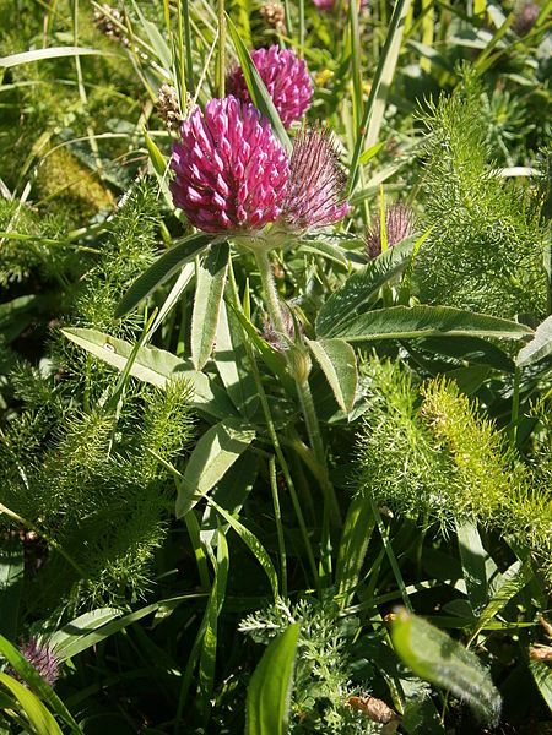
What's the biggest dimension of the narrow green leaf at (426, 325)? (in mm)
49 mm
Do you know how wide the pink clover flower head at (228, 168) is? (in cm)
3.1 cm
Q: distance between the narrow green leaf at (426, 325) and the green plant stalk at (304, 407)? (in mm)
41 mm
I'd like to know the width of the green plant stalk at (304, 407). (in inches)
0.1 in
